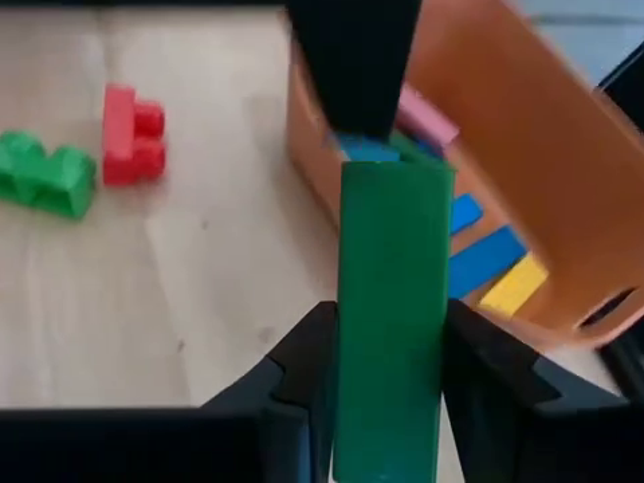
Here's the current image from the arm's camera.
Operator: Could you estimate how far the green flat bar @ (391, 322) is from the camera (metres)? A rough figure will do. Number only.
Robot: 0.09
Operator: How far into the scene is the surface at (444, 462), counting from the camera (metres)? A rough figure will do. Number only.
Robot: 0.27
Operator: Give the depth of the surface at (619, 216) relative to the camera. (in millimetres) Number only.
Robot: 298
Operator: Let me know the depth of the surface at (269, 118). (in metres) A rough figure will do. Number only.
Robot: 0.37
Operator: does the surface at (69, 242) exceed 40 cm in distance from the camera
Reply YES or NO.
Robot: NO.
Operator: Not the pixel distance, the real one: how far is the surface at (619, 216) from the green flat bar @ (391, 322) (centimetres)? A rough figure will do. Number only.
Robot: 29
